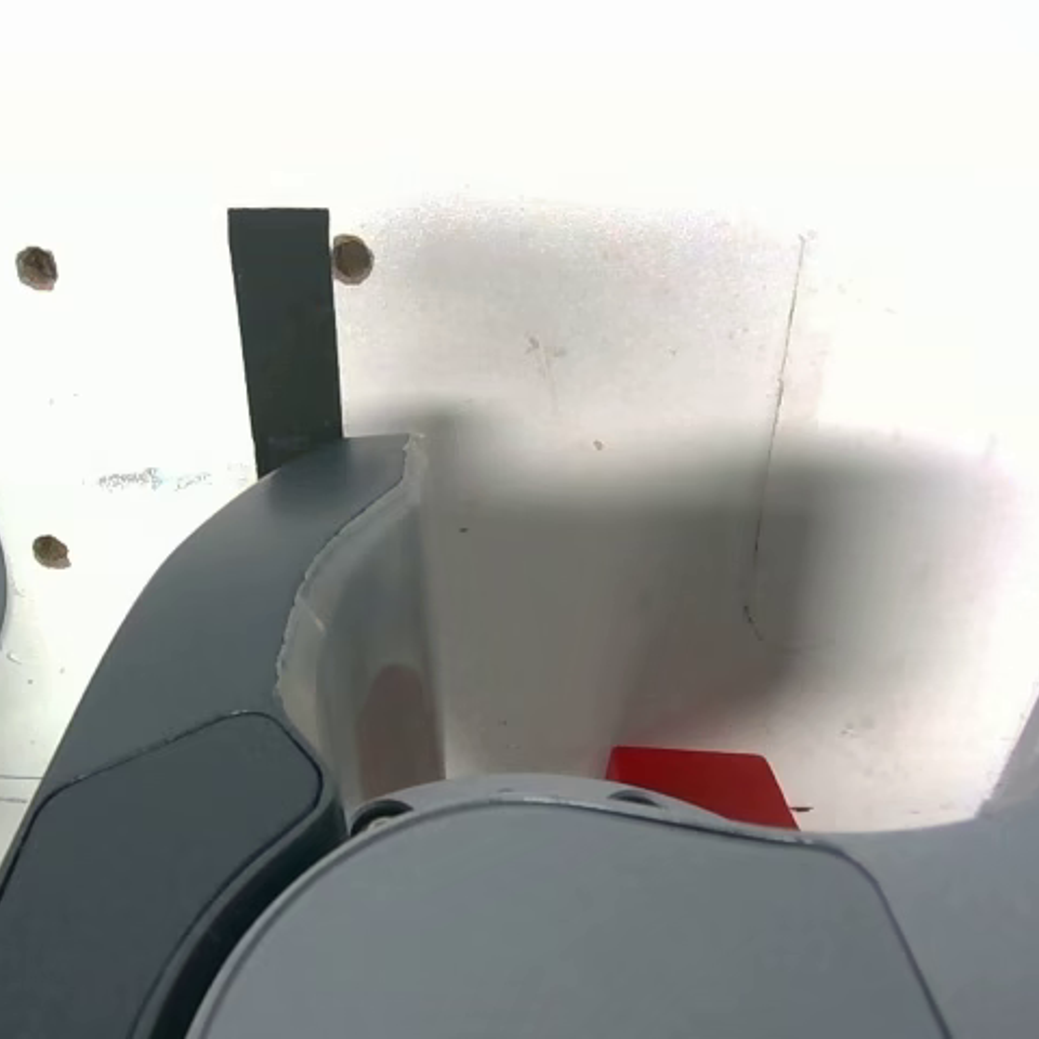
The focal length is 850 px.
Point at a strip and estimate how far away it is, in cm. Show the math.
Pixel: (286, 338)
Edges: (241, 343), (336, 333)
Span in pixels = sqrt((336 - 241)^2 + (343 - 333)^2) = 96 px
Real span ≈ 2.0 cm
Depth = focal length * real span / span in pixels = 850 * 2.0 / 96 = 17.7 cm
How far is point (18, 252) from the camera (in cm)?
16.9
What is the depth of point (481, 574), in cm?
19.7
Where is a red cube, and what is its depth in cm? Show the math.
Pixel: (700, 780)
Edges: (609, 760), (783, 795)
Span in pixels = sqrt((783 - 609)^2 + (795 - 760)^2) = 177 px
Real span ≈ 4.3 cm
Depth = focal length * real span / span in pixels = 850 * 4.3 / 177 = 20.6 cm
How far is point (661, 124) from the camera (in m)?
0.153
